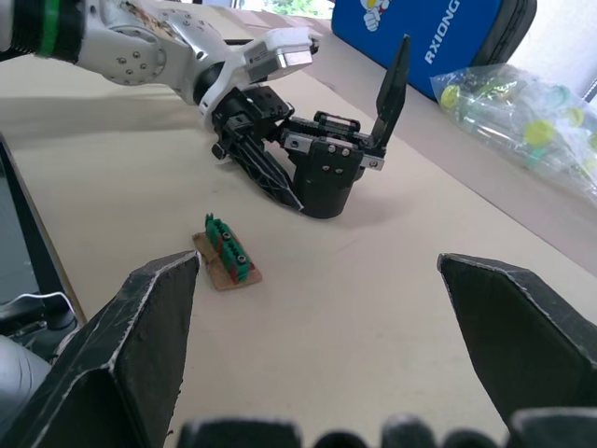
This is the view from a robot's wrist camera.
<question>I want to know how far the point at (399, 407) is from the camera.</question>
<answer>19.2 cm</answer>
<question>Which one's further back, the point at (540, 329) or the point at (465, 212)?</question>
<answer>The point at (465, 212)</answer>
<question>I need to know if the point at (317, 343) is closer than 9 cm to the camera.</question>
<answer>No</answer>
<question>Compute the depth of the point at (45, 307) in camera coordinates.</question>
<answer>86.5 cm</answer>
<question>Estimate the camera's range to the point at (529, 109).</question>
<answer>51.0 cm</answer>
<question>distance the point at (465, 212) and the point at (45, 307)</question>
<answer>94.7 cm</answer>
